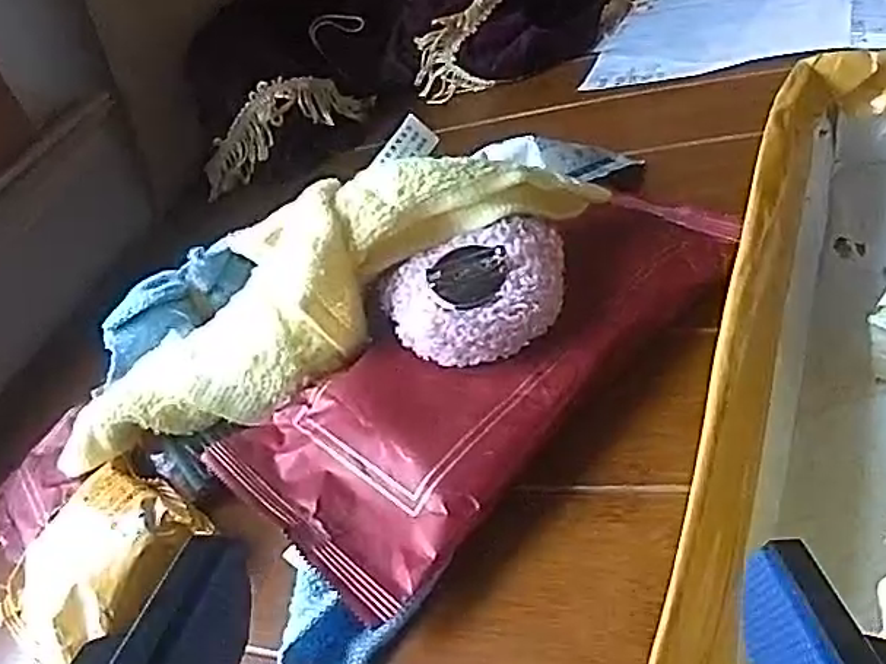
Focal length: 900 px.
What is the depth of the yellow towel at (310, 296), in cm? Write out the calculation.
Actual span ≈ 5.1 cm
Edges: (262, 221), (349, 356)
Span in the image = √((349 − 262)² + (356 − 221)²) = 161 px
Distance = focal length × actual span ÷ span in the image = 900 × 5.1 ÷ 161 = 28.5 cm
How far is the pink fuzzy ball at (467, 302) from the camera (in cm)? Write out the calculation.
Actual span ≈ 5.3 cm
Edges: (396, 331), (562, 264)
Span in the image = √((562 − 396)² + (331 − 264)²) = 179 px
Distance = focal length × actual span ÷ span in the image = 900 × 5.3 ÷ 179 = 26.6 cm
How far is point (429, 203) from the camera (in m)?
0.273
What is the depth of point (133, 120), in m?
0.535
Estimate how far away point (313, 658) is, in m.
0.218
